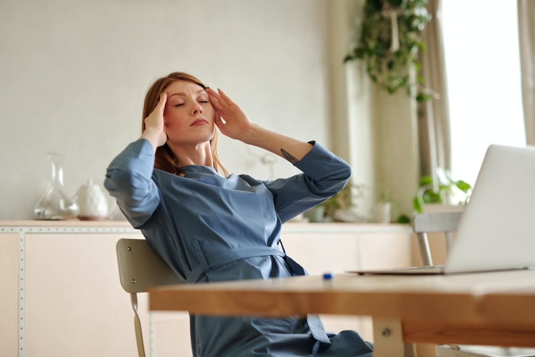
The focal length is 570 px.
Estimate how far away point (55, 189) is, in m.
2.834
